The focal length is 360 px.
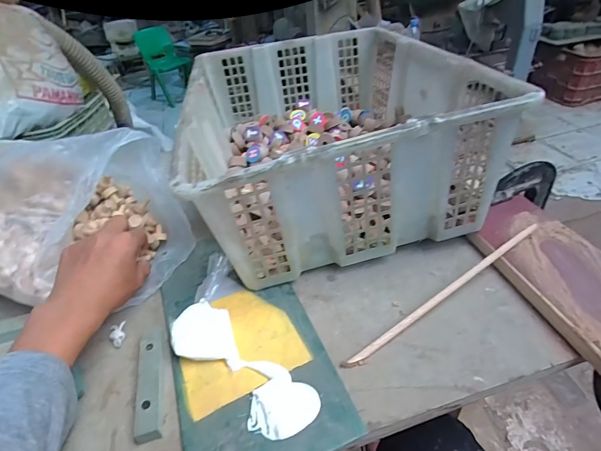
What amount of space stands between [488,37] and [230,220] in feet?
6.723

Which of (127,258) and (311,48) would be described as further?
(311,48)

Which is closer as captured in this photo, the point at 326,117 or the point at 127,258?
the point at 127,258

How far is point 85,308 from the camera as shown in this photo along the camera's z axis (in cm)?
32.8

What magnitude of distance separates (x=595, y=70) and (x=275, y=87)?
215.8 cm

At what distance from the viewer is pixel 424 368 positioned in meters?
0.342

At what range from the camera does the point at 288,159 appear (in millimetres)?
312

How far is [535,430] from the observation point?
0.968 meters

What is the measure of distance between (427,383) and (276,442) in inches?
5.65

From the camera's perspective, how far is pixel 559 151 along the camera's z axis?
182.1 cm

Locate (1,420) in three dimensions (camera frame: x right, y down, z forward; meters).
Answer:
(-0.203, 0.133, 0.247)

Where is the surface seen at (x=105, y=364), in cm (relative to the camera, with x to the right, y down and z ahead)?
(-20.2, 14.4, 37.6)

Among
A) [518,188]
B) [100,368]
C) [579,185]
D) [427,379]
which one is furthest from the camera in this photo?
[579,185]

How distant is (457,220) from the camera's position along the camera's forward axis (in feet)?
1.389

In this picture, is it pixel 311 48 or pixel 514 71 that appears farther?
pixel 514 71

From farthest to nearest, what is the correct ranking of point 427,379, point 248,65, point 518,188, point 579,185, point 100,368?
1. point 579,185
2. point 248,65
3. point 518,188
4. point 100,368
5. point 427,379

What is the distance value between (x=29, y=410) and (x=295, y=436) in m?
0.200

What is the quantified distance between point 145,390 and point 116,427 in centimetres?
3.8

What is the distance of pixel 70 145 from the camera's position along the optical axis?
1.366 ft

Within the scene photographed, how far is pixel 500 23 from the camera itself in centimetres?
172.9

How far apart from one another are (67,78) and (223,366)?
110.9cm

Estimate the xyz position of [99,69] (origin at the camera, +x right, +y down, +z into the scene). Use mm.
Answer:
(-766, -592, 1383)

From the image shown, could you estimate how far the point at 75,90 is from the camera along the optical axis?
111.4cm
